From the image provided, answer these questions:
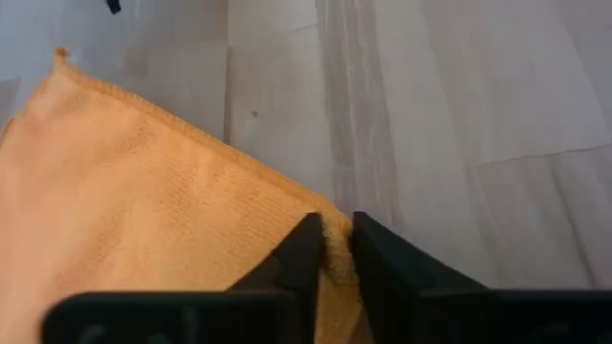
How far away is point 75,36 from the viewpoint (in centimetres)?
17.6

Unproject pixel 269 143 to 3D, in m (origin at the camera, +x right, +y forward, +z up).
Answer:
(-0.016, 0.122, 0.012)

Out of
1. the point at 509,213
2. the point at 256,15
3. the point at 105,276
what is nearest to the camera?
the point at 509,213

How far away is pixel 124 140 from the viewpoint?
136 millimetres

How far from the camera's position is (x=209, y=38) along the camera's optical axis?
0.485 feet

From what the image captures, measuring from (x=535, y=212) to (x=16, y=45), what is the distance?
11.07 inches

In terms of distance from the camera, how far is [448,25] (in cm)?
11.7

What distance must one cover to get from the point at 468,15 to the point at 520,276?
94mm

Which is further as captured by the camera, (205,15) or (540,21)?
(205,15)

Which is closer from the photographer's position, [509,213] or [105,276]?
[509,213]

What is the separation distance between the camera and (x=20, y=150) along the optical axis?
5.96 inches

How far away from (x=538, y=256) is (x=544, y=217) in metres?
0.012

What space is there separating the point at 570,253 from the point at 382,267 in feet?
0.190

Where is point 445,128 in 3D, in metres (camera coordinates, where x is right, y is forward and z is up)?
(0.047, 0.106, 0.016)

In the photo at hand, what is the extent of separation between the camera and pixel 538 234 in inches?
3.54

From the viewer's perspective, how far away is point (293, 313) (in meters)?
0.045

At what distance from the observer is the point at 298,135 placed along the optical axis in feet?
0.394

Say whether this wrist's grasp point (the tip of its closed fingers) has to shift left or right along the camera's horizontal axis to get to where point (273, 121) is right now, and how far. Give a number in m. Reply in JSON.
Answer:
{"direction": "left", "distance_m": 0.024}

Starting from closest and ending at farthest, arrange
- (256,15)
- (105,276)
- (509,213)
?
(509,213) < (105,276) < (256,15)

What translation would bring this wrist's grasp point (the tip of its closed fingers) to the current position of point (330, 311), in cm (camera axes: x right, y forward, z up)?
(-0.3, -1.3, -2.3)

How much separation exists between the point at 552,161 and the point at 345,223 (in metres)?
0.067

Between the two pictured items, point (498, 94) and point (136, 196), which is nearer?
point (498, 94)

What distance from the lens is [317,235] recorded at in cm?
8.7

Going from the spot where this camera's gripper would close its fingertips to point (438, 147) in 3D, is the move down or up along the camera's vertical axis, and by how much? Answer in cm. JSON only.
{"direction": "up", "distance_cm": 2.8}

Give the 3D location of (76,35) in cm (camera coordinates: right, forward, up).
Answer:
(-13.3, 17.6, 8.0)

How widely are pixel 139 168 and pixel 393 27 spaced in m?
0.120

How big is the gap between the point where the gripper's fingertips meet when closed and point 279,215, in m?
0.021
